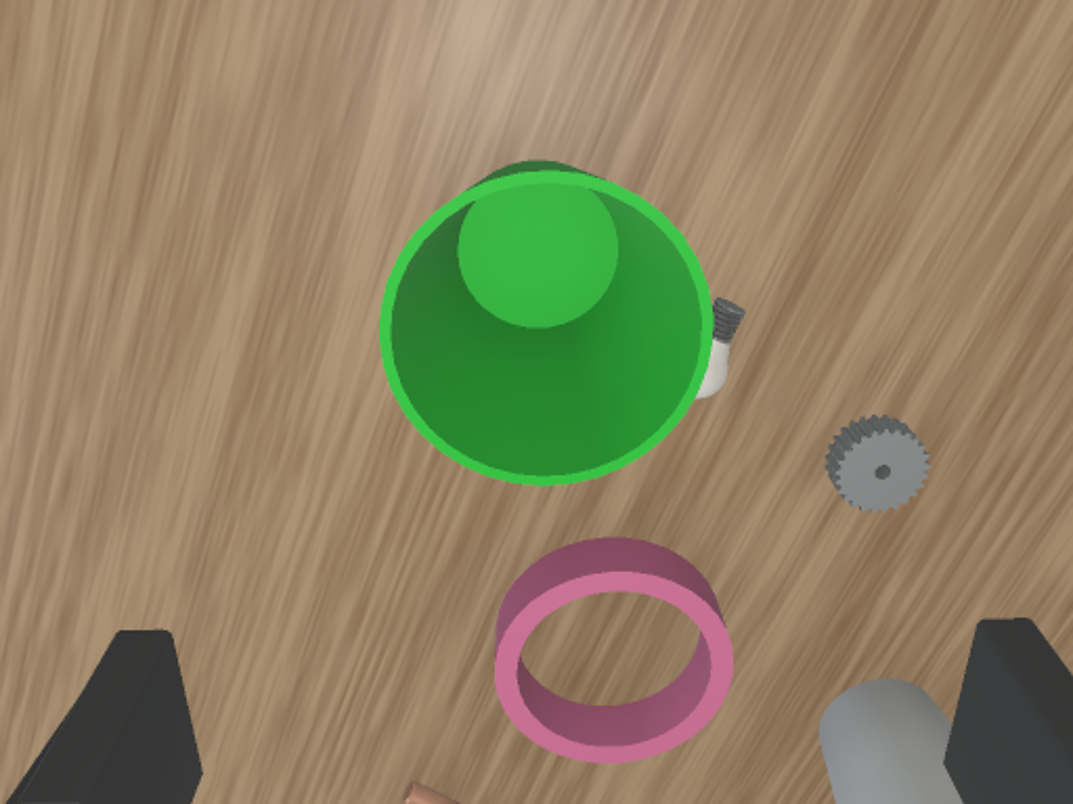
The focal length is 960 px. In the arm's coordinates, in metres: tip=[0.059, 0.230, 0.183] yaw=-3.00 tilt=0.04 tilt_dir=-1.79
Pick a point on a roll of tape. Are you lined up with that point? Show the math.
Roll of tape: at (623, 721)
Spot straight below the gripper: (534, 247)
Gap right in the image ≈ 0.036 m
Gap up in the image ≈ -0.202 m
Image right, in the arm's axes = (cos(yaw), sin(yaw)) = (cos(-3.00), sin(-3.00)) = (-0.990, -0.141)
Image up, in the arm's axes = (-sin(yaw), cos(yaw)) = (0.141, -0.990)
Move = gap right × image right + gap up × image up = 0.036 × (-0.990, -0.141) + (-0.202) × (0.141, -0.990) = (-0.064, 0.195) m
Target = tip + move = (0.059, 0.230) + (-0.064, 0.195) = (-0.005, 0.425) m
Length of the move = √((-0.064)² + 0.195²) = 0.205 m
Lined up (within 0.02 m)? 0.205 ≥ 0.02, so no
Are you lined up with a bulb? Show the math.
Bulb: at (721, 336)
Spot straight below the gripper: (534, 247)
Gap right in the image ≈ 0.064 m
Gap up in the image ≈ -0.029 m
Image right, in the arm's axes = (cos(yaw), sin(yaw)) = (cos(-3.00), sin(-3.00)) = (-0.990, -0.141)
Image up, in the arm's axes = (-sin(yaw), cos(yaw)) = (0.141, -0.990)
Move = gap right × image right + gap up × image up = 0.064 × (-0.990, -0.141) + (-0.029) × (0.141, -0.990) = (-0.067, 0.020) m
Target = tip + move = (0.059, 0.230) + (-0.067, 0.020) = (-0.008, 0.250) m
Length of the move = √((-0.067)² + 0.020²) = 0.070 m
Lined up (within 0.02 m)? 0.070 ≥ 0.02, so no
